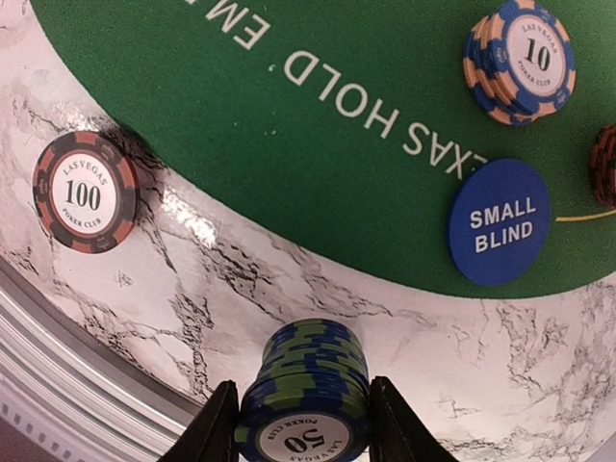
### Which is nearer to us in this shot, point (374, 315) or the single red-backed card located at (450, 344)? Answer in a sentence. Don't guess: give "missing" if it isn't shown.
missing

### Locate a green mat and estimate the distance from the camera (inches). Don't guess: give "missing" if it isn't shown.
(289, 115), 4 inches

